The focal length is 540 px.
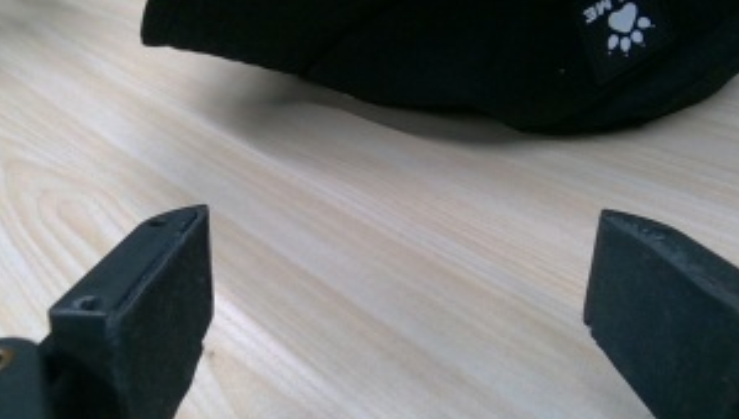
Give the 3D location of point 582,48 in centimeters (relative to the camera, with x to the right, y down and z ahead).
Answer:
(7.5, -5.7, 18.9)

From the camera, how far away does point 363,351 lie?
149 millimetres

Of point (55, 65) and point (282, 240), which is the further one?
point (55, 65)

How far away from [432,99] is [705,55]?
99 millimetres

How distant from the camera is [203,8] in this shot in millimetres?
198

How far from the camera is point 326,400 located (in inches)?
5.51

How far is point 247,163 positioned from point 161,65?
0.116 m

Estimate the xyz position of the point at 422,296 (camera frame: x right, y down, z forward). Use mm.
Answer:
(15, 26, 160)

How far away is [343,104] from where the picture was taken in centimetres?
24.0

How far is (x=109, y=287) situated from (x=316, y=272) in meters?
0.106

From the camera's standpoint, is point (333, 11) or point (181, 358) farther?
point (333, 11)

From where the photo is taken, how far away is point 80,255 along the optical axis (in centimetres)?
18.8

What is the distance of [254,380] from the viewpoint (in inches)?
5.75

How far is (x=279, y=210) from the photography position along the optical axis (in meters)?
0.194

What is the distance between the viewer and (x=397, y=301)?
0.160 meters

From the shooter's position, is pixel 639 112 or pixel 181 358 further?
pixel 639 112

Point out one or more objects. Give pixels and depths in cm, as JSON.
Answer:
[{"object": "hat", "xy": [417, 1], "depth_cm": 19.6}]

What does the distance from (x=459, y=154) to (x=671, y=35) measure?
8.4 cm
